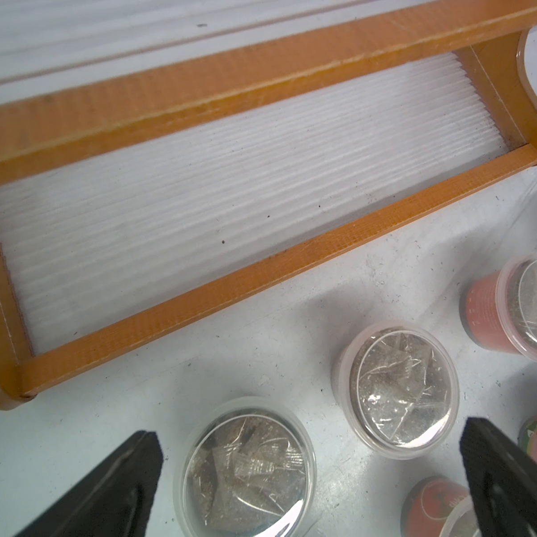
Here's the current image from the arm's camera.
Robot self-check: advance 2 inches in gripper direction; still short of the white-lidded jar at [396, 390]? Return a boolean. true
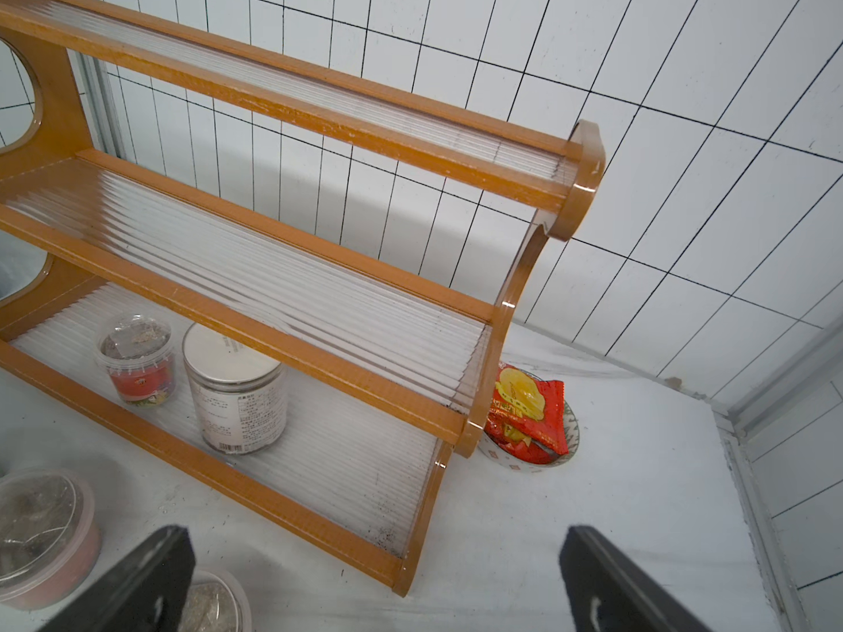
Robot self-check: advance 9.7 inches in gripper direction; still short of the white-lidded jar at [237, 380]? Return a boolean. false
